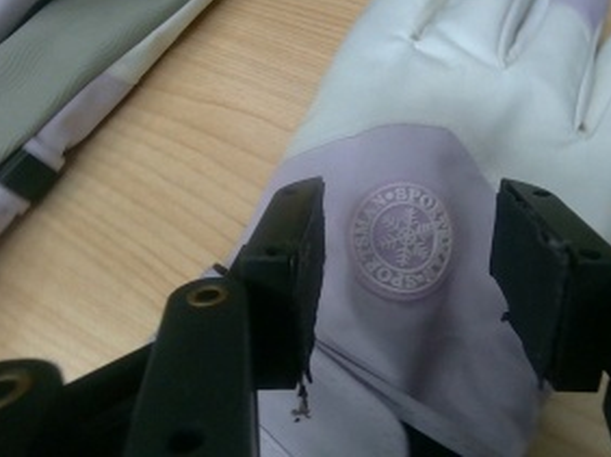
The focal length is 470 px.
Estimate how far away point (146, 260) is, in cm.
17.2
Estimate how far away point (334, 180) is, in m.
0.16
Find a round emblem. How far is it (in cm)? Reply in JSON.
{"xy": [399, 224], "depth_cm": 14.1}
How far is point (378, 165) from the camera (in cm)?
15.3
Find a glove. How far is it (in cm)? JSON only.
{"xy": [477, 94], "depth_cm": 16.1}
